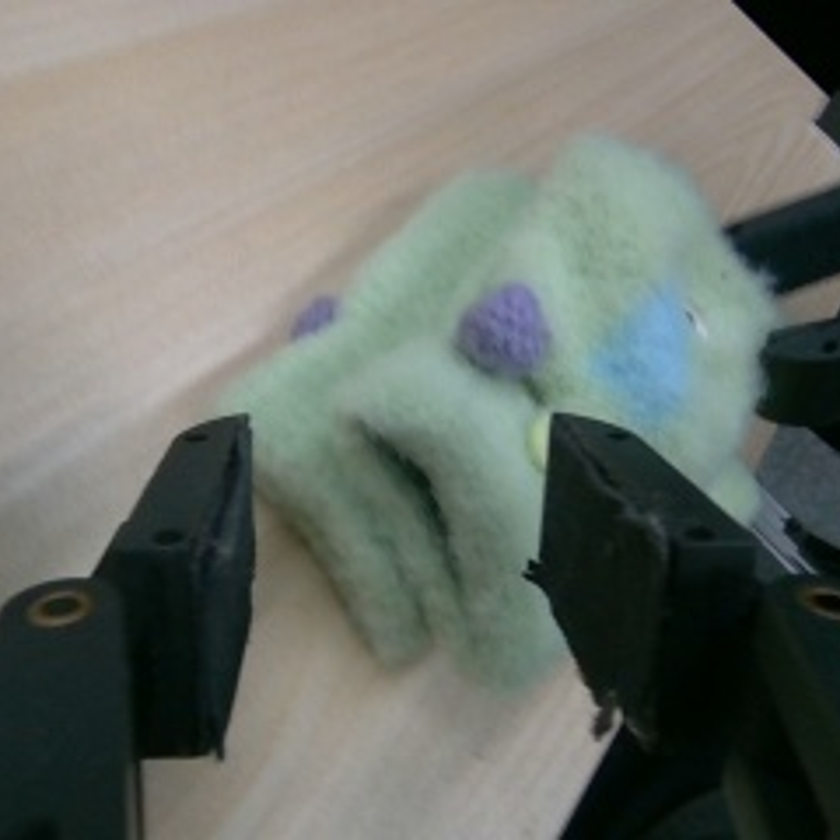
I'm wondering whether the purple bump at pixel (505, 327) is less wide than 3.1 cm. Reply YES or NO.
YES.
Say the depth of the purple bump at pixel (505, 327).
About 0.130 m.
